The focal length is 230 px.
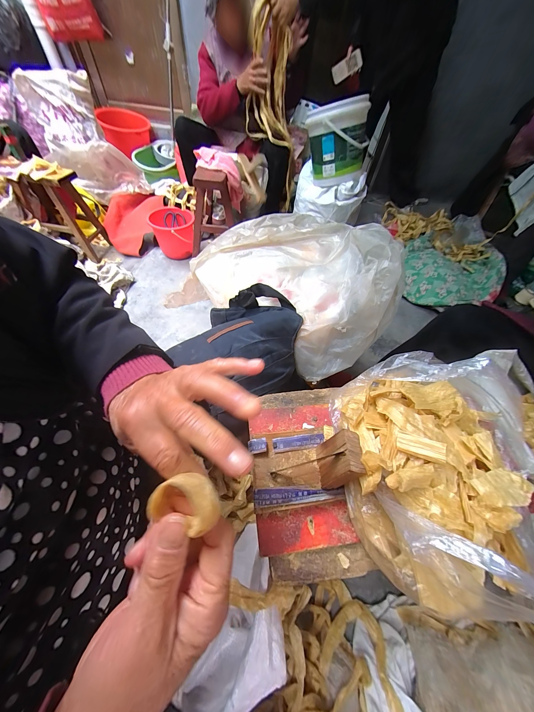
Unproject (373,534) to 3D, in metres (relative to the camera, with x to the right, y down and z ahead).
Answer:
(0.107, 0.180, 0.234)

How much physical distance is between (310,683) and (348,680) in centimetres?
7.8

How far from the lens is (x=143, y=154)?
1.756m

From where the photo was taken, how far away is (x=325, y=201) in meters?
1.167

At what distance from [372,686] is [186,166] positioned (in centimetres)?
215.5

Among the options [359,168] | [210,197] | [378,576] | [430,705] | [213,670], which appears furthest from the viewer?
[210,197]

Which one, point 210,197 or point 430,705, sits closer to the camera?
point 430,705

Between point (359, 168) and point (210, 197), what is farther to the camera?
point (210, 197)

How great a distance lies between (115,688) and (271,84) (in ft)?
5.839

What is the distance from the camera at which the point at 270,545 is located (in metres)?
0.261

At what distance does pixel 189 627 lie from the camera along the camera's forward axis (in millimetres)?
128

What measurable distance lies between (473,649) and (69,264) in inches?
37.56

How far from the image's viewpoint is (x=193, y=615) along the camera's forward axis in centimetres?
13.1

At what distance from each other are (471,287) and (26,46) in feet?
9.948

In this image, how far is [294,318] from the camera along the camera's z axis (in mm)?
499

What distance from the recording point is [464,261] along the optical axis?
130.7cm

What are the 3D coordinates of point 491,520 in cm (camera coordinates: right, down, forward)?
(19.8, 14.5, 20.5)

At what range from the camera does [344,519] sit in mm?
281

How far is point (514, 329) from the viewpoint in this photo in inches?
19.05

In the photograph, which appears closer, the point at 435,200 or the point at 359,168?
the point at 359,168

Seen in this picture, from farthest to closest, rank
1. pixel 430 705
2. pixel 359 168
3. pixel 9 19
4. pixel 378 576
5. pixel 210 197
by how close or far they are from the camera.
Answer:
pixel 9 19
pixel 210 197
pixel 359 168
pixel 378 576
pixel 430 705

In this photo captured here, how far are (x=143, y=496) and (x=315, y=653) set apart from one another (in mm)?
520

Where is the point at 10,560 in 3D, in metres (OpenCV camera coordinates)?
(-0.179, 0.143, 0.162)
